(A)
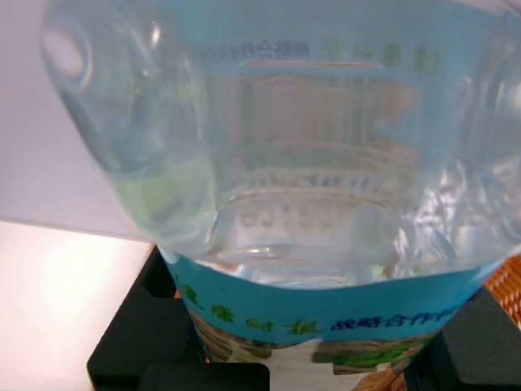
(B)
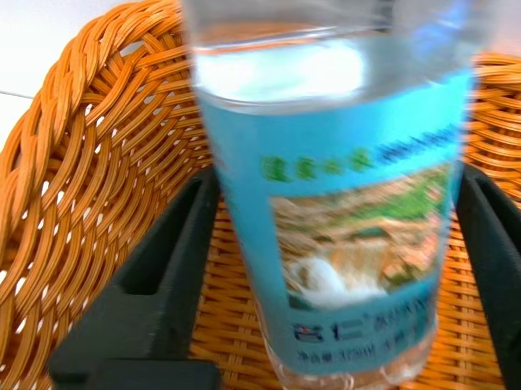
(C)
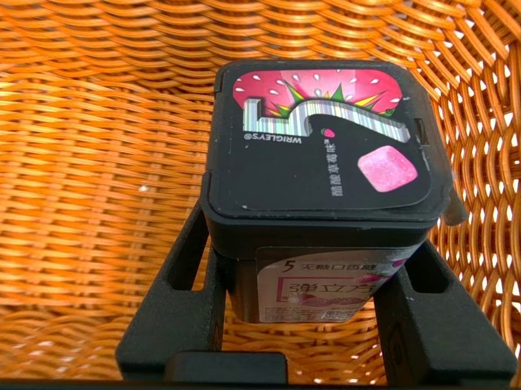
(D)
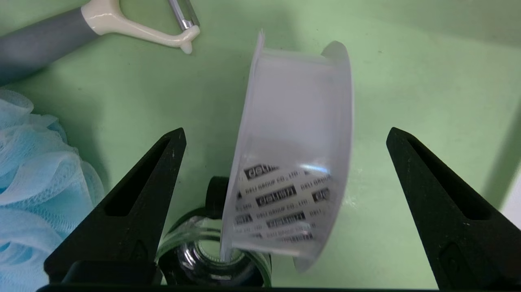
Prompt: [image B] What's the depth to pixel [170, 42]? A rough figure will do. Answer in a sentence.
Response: The z-distance from the camera to pixel [170, 42] is 149 millimeters.

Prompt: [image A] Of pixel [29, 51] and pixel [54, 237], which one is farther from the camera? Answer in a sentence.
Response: Of pixel [54, 237] and pixel [29, 51], the one farther from the camera is pixel [54, 237].

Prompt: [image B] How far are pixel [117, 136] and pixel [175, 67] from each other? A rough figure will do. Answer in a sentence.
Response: The estimated distance from pixel [175, 67] to pixel [117, 136] is 35 millimeters.

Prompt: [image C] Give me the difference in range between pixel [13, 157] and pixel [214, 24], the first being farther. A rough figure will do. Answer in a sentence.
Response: Taking pixel [214, 24] as the reference, pixel [13, 157] is farther away by 26 millimeters.

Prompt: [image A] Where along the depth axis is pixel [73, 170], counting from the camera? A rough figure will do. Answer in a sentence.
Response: In camera coordinates, pixel [73, 170] has a depth of 341 millimeters.

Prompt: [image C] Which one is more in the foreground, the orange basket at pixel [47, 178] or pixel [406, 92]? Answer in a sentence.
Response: Comparing the orange basket at pixel [47, 178] and pixel [406, 92], the smaller distance from the camera belongs to pixel [406, 92].

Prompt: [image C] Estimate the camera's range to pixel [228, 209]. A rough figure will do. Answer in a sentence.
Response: The distance between the lens and pixel [228, 209] is 69 millimeters.

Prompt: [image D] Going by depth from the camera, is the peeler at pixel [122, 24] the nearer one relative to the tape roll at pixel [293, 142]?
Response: no

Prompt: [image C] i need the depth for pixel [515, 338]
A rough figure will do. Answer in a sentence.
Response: Pixel [515, 338] is at a depth of 118 millimeters.

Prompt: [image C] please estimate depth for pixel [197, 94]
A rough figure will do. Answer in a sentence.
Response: Pixel [197, 94] sits 199 millimeters from the camera.

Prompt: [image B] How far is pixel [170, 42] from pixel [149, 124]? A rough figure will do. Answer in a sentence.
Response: Measured in 3D, the distance from pixel [170, 42] to pixel [149, 124] is 32 millimeters.

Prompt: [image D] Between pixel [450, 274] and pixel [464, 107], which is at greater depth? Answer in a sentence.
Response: As for pixel [450, 274] and pixel [464, 107], the farther away is pixel [464, 107].

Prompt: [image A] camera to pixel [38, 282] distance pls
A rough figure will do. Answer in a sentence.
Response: Pixel [38, 282] has a depth from the camera of 369 millimeters.

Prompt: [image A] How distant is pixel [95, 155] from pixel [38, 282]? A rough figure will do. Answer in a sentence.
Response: From pixel [38, 282] to pixel [95, 155] it is 176 millimeters.

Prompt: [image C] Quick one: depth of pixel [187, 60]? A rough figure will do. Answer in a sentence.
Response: Pixel [187, 60] is at a depth of 180 millimeters.

